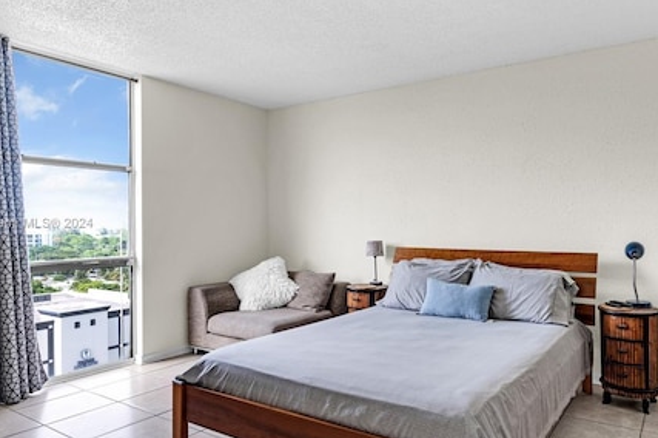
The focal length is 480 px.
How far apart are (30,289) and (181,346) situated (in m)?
1.58

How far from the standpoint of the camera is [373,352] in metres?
2.68

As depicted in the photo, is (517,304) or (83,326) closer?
(517,304)

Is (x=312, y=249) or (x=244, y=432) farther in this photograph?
(x=312, y=249)

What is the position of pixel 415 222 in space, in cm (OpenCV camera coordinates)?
(90, 4, 483)

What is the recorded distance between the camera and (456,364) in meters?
2.37

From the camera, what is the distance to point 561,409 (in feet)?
8.72

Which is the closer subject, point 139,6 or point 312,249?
point 139,6

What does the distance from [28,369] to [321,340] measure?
8.43ft

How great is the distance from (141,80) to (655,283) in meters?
4.97

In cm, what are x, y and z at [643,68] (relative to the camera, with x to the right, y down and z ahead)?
(248, -119, 350)

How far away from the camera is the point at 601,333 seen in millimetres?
3318

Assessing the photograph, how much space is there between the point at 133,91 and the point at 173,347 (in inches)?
103

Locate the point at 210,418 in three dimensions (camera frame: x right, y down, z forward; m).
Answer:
(-0.63, 1.08, 2.67)

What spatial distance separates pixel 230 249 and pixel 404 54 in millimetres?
3007

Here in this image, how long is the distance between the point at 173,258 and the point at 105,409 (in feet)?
5.71

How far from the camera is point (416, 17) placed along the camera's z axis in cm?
331

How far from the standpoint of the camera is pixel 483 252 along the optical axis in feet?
14.0

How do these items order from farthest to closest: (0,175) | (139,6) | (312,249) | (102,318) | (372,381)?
(312,249) > (102,318) > (0,175) > (139,6) > (372,381)

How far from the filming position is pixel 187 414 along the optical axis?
281 centimetres

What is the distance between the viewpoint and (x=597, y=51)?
372 cm

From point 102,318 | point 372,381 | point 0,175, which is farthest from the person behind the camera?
point 102,318

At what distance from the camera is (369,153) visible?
5.22 metres
